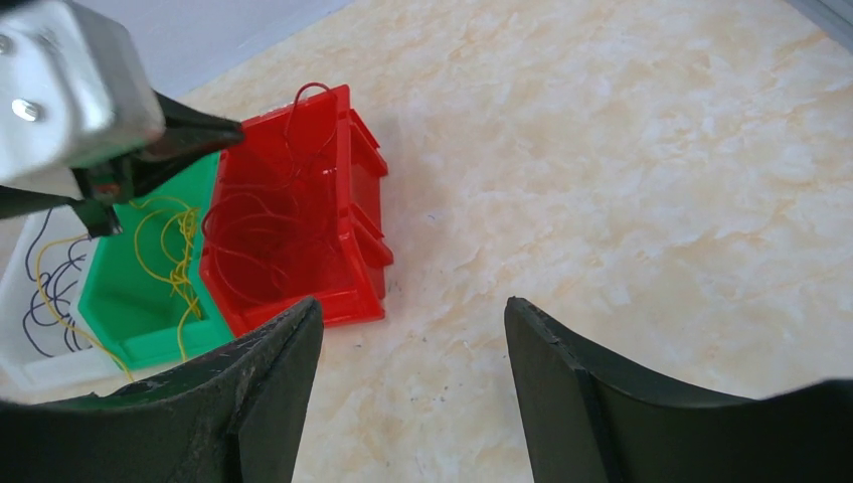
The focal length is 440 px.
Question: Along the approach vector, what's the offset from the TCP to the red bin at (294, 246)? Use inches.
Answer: 6.7 inches

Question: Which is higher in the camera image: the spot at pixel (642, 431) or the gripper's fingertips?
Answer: The gripper's fingertips

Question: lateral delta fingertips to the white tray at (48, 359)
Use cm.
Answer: Left 32.8 centimetres

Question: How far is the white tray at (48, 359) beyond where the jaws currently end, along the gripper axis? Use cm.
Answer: 8.7 centimetres

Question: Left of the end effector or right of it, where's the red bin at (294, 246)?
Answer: Left

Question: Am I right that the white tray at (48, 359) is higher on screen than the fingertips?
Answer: No

